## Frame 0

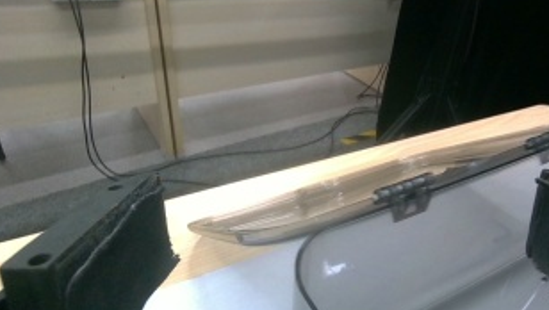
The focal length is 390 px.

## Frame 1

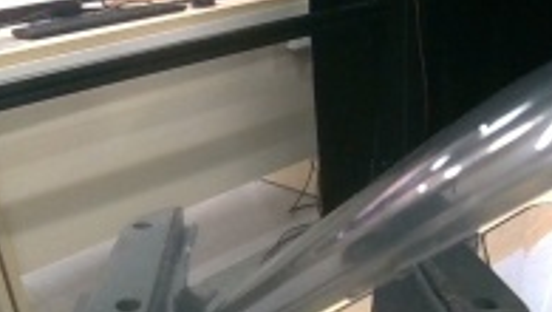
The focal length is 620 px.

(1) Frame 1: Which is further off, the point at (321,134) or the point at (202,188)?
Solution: That's the point at (202,188).
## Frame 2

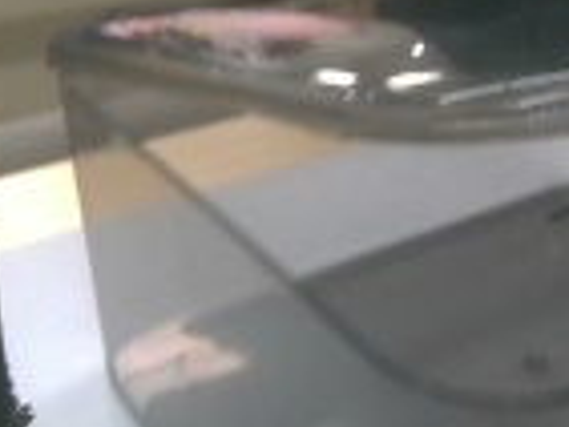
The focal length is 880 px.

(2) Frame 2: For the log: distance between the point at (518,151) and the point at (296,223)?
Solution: Looks like 10.7 cm.
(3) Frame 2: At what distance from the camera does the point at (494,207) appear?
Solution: Its depth is about 35.6 cm.
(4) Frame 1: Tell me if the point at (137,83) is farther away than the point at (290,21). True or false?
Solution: True
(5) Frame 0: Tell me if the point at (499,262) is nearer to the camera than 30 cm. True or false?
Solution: True
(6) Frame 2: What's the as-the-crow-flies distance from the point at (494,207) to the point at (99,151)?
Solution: Somewhere around 19.9 cm.
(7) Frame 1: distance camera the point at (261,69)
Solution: The camera is 170.6 cm from the point at (261,69).
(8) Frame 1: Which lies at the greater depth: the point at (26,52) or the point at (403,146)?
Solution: My answer is the point at (403,146).
